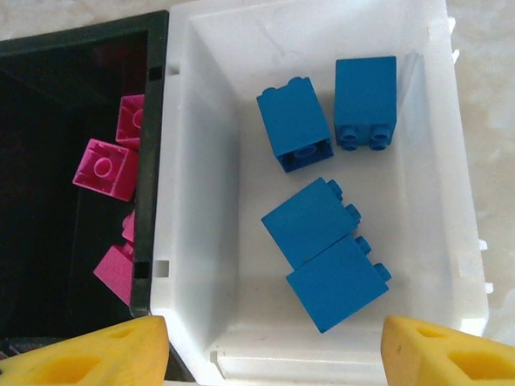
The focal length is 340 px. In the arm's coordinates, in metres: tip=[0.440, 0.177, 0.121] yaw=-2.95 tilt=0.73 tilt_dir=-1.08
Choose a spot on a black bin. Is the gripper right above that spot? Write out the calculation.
Black bin: at (46, 96)
Spot straight below the gripper: (313, 313)
Gap right in the image ~ -0.166 m
Gap up in the image ~ 0.132 m
Image right, in the arm's axes = (cos(yaw), sin(yaw)) = (cos(-2.95), sin(-2.95)) = (-0.982, -0.190)
Image up, in the arm's axes = (-sin(yaw), cos(yaw)) = (0.190, -0.982)
Move = gap right * image right + gap up * image up = -0.166 * (-0.982, -0.190) + 0.132 * (0.190, -0.982) = (0.188, -0.098) m
New position = tip + move = (0.440, 0.177) + (0.188, -0.098) = (0.628, 0.079) m
Length of the move = sqrt(0.188**2 + (-0.098)**2) = 0.212 m
Lined up (within 0.02 m)? 0.212 >= 0.02, so no
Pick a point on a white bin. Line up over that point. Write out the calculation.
White bin: at (199, 165)
Spot straight below the gripper: (313, 313)
Gap right in the image ~ -0.048 m
Gap up in the image ~ 0.068 m
Image right, in the arm's axes = (cos(yaw), sin(yaw)) = (cos(-2.95), sin(-2.95)) = (-0.982, -0.190)
Image up, in the arm's axes = (-sin(yaw), cos(yaw)) = (0.190, -0.982)
Move = gap right * image right + gap up * image up = -0.048 * (-0.982, -0.190) + 0.068 * (0.190, -0.982) = (0.060, -0.058) m
New position = tip + move = (0.440, 0.177) + (0.060, -0.058) = (0.500, 0.119) m
Length of the move = sqrt(0.060**2 + (-0.058)**2) = 0.083 m
Lined up to begin with (within 0.02 m)? 0.083 >= 0.02, so no
